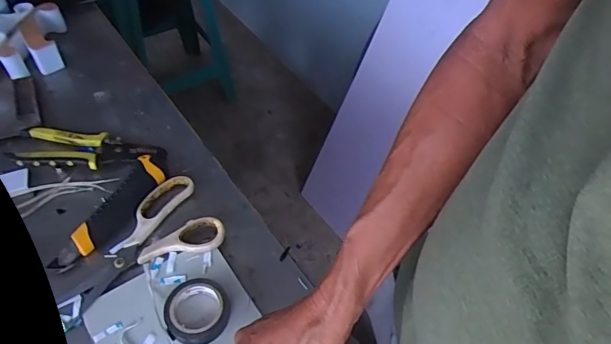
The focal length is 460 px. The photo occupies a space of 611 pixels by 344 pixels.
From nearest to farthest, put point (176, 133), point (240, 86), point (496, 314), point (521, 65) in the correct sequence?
point (496, 314) < point (521, 65) < point (176, 133) < point (240, 86)

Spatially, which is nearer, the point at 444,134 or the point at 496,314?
the point at 496,314

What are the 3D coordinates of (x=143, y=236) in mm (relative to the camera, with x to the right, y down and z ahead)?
(-172, 68, 488)

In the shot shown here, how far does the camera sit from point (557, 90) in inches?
9.56

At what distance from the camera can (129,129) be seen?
59.5cm

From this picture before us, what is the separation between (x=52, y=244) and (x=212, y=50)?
59.28 inches

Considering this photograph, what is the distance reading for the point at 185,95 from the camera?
1.577 metres

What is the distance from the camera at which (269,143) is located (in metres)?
1.618

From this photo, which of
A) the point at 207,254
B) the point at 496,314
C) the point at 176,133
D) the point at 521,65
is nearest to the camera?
the point at 496,314

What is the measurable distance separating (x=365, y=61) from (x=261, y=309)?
806 mm

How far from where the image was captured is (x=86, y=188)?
529 mm

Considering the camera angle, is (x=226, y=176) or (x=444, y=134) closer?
(x=444, y=134)

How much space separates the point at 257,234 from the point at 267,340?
0.557ft

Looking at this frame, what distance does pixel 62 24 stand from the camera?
2.330 feet

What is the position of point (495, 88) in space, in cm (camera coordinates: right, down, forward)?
(13.9, -6.1, 33.2)

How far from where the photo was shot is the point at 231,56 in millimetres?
1855

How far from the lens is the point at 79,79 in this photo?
0.653 meters

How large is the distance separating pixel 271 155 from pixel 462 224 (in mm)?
1329

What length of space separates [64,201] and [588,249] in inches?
20.05

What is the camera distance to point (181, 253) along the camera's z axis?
47.7 cm

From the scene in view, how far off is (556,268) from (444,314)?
0.238ft

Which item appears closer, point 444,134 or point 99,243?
point 444,134

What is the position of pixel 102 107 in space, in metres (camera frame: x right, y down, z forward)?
(-0.275, -0.087, 0.621)
